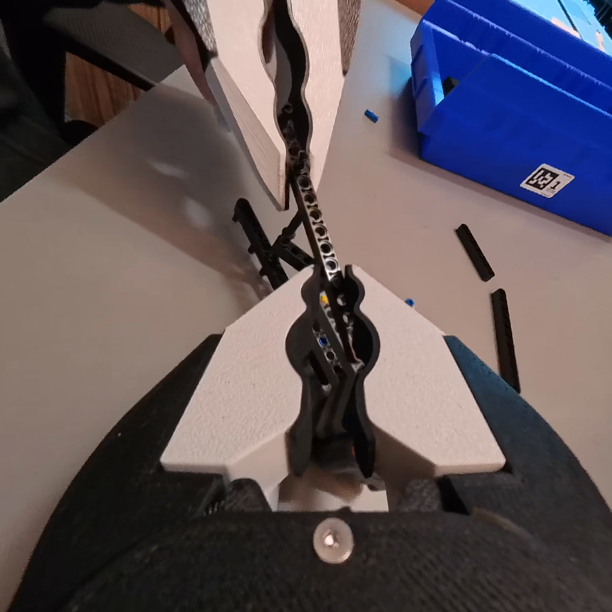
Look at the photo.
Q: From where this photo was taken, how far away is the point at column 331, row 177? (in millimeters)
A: 280 mm
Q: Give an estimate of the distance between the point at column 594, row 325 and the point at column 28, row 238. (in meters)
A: 0.410 m
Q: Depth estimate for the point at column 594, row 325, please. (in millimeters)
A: 285 mm
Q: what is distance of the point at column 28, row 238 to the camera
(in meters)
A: 0.186 m
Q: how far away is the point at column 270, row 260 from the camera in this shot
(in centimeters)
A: 18.8 cm
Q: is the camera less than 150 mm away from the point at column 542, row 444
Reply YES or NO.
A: YES
